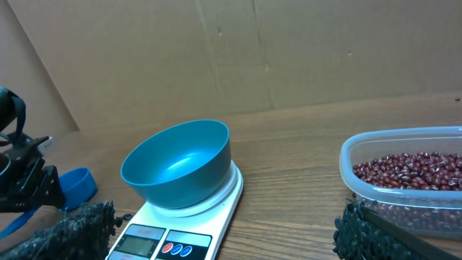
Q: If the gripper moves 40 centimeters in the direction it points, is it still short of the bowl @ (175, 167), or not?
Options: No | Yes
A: No
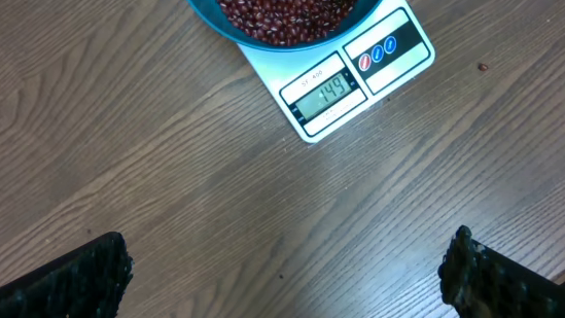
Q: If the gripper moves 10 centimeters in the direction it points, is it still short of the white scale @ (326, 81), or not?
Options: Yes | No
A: Yes
